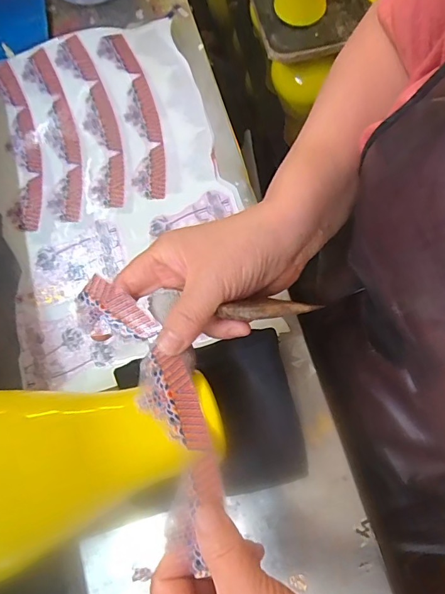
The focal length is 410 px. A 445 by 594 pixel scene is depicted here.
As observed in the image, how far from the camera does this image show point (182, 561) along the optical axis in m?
0.221

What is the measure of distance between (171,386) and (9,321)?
244 millimetres

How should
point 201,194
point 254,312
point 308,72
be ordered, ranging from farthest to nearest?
point 308,72 → point 201,194 → point 254,312

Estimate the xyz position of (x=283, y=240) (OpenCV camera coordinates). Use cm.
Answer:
(4.3, -3.4, 27.0)

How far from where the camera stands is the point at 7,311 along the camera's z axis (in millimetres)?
440

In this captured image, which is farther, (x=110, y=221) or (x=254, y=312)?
(x=110, y=221)

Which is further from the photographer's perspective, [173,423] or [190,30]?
[190,30]

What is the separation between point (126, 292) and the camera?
0.969 ft

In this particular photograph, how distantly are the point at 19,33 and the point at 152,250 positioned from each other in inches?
15.98

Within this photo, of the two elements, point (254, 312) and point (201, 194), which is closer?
point (254, 312)

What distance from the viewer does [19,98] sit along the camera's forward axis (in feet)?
1.736

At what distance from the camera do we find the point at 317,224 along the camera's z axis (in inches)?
11.50

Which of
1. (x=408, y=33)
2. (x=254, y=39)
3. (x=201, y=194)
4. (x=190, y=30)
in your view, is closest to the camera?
(x=408, y=33)

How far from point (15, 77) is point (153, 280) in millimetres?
379

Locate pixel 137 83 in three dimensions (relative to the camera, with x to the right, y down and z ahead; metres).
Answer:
(-0.083, -0.225, 0.501)

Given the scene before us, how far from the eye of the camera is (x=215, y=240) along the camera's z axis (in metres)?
0.278

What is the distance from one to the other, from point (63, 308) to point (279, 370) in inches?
8.54

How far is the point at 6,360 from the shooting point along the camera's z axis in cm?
42.7

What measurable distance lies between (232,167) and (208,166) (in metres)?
0.025

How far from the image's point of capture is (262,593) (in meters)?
0.188

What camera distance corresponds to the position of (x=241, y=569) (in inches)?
7.82

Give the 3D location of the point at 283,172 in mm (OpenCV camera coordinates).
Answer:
(49, -86, 305)

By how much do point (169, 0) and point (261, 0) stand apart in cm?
15.6
